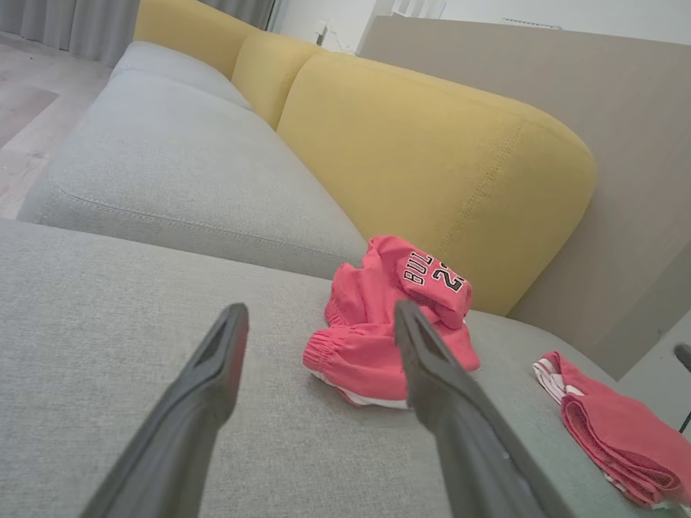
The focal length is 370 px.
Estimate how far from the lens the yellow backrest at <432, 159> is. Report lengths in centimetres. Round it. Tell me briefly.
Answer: Around 72 cm.
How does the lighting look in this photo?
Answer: The scene is brightly and evenly lit, with a slightly washed-out look.
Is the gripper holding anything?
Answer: No, its jaws are open and nothing is gripped between them.
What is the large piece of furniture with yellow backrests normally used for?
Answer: Sitting or lounging
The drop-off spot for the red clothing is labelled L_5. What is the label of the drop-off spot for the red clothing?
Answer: The drop-off spot is labelled L_5.
